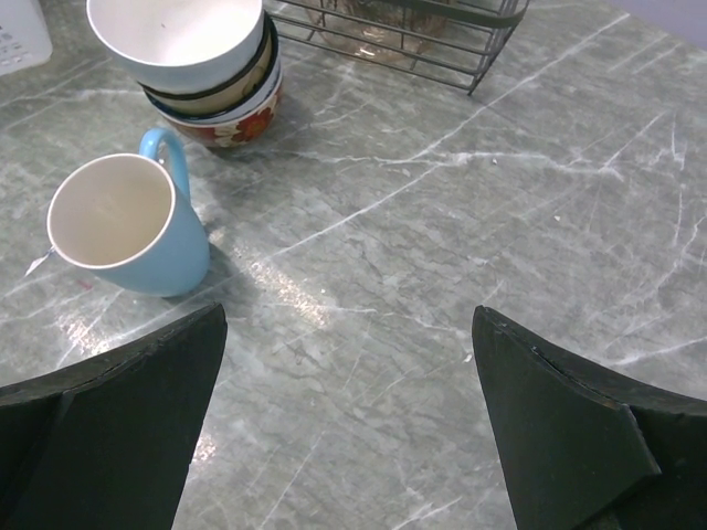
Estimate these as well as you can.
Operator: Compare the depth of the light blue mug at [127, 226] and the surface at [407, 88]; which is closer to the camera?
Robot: light blue mug at [127, 226]
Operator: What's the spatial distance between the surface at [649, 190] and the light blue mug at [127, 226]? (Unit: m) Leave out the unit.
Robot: 0.45
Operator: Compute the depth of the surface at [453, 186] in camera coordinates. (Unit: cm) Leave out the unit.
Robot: 40
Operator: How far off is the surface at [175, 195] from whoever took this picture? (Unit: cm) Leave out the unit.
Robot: 28
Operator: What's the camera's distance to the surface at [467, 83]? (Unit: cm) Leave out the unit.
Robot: 44
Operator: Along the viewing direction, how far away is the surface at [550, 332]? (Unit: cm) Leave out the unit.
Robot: 35
